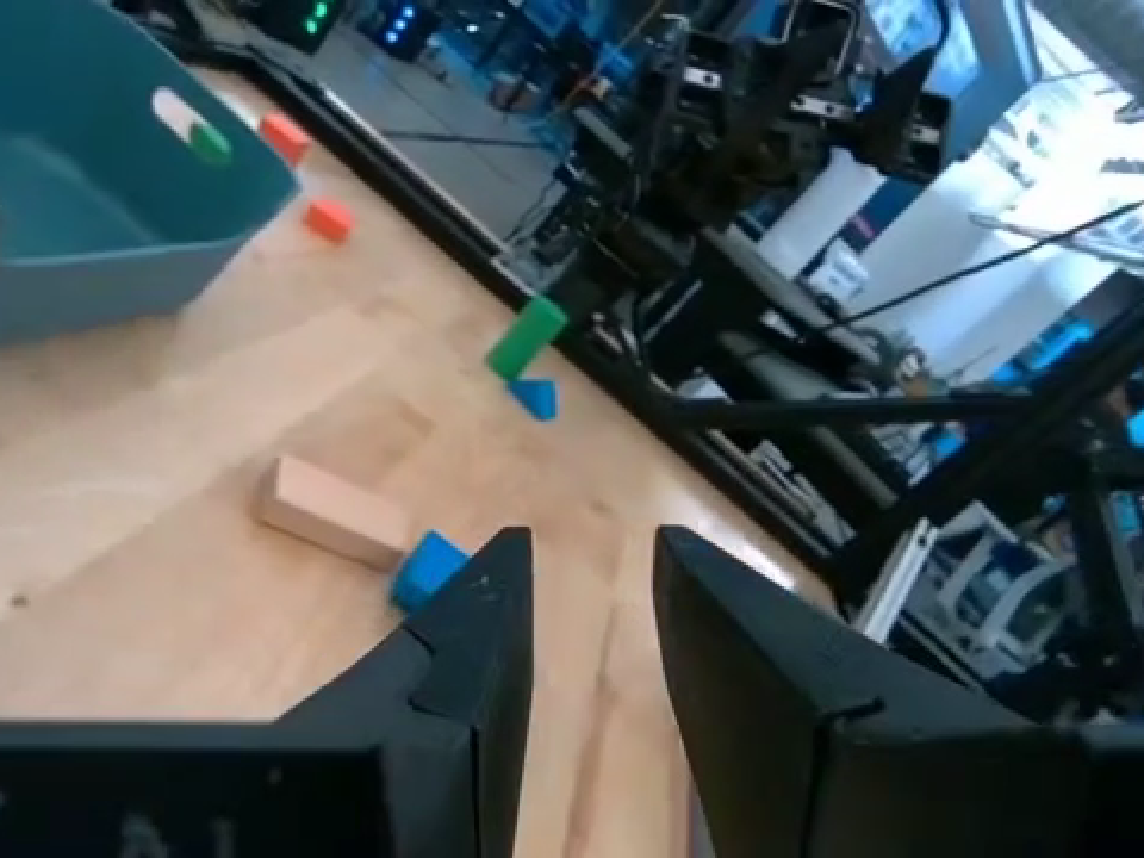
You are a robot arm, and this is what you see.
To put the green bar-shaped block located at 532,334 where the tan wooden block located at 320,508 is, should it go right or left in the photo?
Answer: left
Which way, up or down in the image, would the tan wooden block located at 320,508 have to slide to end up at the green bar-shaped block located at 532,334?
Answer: up
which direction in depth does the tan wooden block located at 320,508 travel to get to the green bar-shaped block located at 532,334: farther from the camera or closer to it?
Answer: farther
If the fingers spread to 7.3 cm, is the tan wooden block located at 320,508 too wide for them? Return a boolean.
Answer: False
